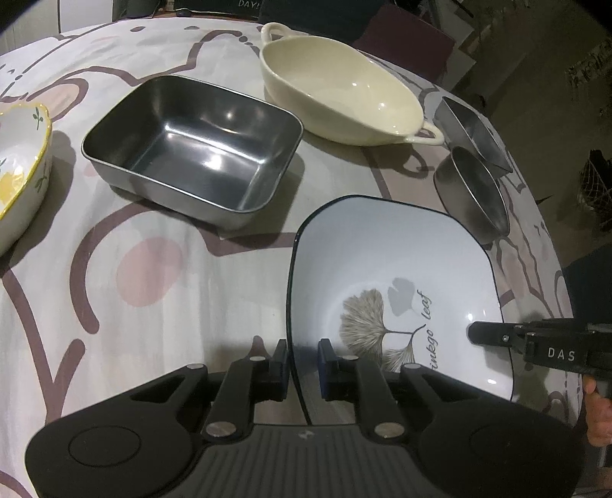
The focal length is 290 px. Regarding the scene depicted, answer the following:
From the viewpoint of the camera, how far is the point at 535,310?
297mm

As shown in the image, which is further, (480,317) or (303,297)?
(480,317)

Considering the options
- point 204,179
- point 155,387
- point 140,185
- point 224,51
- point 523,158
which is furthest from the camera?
point 523,158

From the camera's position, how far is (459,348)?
8.26 inches

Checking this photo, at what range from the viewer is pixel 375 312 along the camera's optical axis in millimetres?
199

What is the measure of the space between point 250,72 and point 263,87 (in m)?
0.032

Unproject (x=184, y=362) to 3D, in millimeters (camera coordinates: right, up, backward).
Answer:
(-69, -47, -148)

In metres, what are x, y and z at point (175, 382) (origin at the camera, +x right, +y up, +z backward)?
(-0.042, -0.033, -0.081)

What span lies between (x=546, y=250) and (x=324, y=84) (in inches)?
18.09

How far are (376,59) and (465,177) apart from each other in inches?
11.60

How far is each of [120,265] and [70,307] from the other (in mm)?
43

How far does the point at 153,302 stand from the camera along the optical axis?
0.153m

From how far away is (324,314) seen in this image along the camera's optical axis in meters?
0.183

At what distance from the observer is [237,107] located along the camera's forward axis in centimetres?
18.4

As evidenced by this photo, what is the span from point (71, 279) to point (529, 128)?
3005mm

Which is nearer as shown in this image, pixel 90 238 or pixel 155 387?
pixel 155 387

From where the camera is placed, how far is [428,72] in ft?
4.887

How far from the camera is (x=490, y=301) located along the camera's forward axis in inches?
8.19

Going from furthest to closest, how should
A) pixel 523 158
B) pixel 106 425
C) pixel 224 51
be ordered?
pixel 523 158 > pixel 224 51 > pixel 106 425

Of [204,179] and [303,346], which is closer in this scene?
[303,346]

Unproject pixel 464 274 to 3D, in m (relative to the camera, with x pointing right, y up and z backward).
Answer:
(0.134, 0.004, -0.215)

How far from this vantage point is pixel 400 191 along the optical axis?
0.861ft

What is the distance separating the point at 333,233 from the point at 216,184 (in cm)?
9.5
